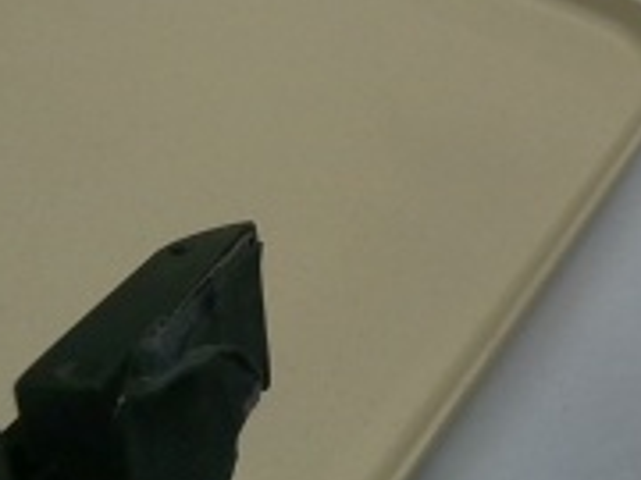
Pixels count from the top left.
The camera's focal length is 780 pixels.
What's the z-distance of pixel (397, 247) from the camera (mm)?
Around 213 mm
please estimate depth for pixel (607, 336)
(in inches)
Around 7.4 in
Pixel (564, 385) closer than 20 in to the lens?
Yep
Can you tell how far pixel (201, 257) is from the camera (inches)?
Around 3.6 in
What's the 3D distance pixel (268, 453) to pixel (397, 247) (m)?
Around 0.063 m
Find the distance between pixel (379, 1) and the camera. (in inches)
Around 10.4 in
